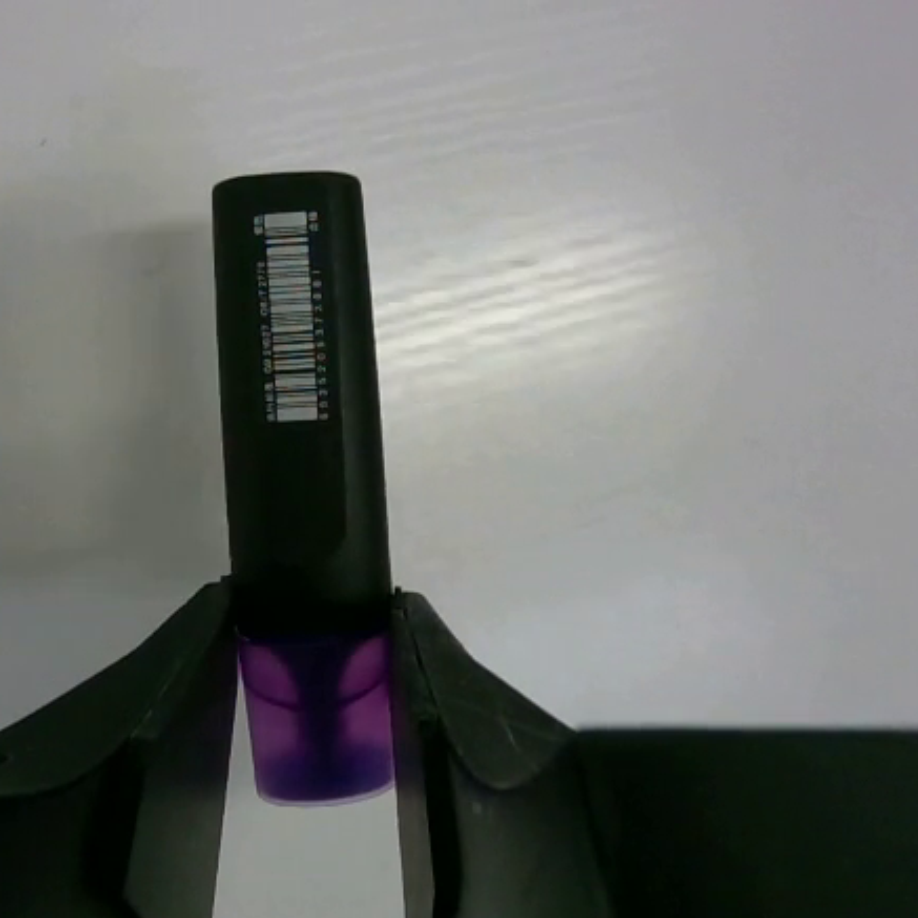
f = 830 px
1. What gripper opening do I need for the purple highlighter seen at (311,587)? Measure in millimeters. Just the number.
25
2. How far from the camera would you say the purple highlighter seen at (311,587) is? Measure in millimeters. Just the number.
130
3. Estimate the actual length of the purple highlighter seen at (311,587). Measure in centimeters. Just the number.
10.0
